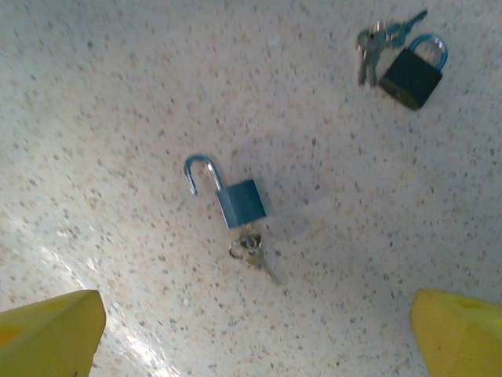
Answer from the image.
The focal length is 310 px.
(1) How far is the padlock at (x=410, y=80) from the closed-fingertip point along each camera axis (x right, y up, z backward)? Report x, y, z in inches, measured from the fingertips.
Solution: [3.9, 4.2, -4.0]
(2) Describe the silver key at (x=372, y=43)'s position with the gripper's fingertips as the reference point: three values x, y, z in inches, camera axes x right, y up, z backward.
Solution: [3.1, 5.3, -4.4]
